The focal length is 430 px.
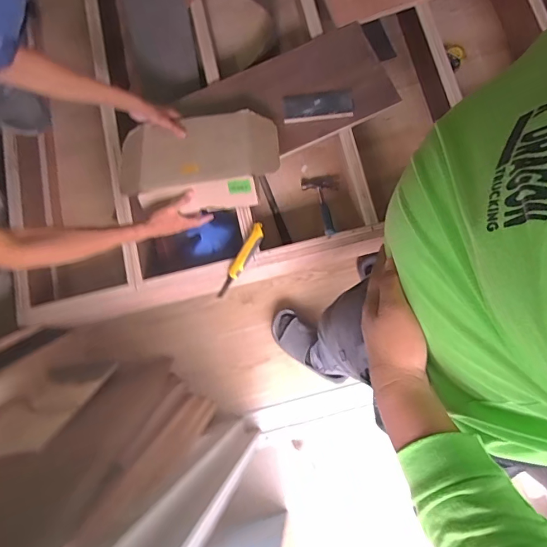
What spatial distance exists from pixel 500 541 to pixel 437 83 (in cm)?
116.0

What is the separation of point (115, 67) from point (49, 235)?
0.76 metres

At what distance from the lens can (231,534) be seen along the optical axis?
4.044ft

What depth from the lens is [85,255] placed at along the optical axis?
80.4 cm

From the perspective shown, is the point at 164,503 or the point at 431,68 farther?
the point at 431,68

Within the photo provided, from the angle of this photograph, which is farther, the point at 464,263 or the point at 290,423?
the point at 290,423

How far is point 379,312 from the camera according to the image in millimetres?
386

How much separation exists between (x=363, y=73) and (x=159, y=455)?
0.99m

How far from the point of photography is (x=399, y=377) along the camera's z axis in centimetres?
36.1

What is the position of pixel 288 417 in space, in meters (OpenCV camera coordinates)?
(0.052, 0.418, 1.299)

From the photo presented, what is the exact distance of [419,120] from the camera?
3.724ft

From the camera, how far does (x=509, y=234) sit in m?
0.20

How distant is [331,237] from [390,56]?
0.58 metres

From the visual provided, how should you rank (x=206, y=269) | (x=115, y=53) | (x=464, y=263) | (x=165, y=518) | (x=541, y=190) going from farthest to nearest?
(x=115, y=53), (x=206, y=269), (x=165, y=518), (x=464, y=263), (x=541, y=190)

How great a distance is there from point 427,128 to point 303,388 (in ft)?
2.75

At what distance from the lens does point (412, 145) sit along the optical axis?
3.691ft

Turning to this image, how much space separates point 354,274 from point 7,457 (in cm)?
95.1

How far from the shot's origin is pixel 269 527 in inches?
49.39

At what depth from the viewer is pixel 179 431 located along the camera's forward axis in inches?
42.41

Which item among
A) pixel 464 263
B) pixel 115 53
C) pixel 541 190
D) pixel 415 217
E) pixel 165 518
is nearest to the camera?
pixel 541 190

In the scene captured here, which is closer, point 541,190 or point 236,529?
point 541,190

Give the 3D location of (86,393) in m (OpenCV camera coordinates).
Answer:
(-0.478, 0.303, 1.182)

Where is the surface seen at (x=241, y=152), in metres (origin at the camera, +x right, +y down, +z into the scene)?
(-0.067, -0.276, 0.946)
